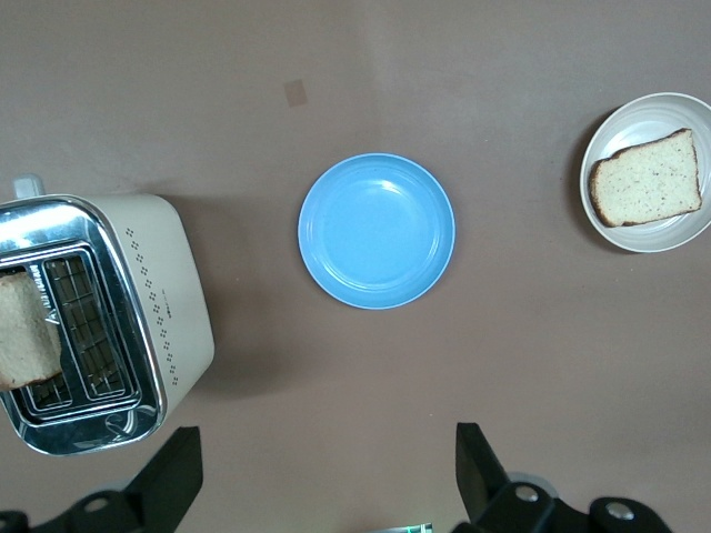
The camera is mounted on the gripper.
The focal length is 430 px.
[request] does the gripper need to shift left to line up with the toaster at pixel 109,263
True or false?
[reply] True
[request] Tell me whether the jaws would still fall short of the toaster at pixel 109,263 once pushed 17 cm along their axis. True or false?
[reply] True
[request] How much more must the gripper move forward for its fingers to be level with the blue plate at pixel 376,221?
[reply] About 0.405 m
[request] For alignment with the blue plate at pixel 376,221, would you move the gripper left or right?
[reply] Right
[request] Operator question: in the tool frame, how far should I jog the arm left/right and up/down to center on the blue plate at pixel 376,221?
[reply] Right: 0.032 m, up: 0.091 m
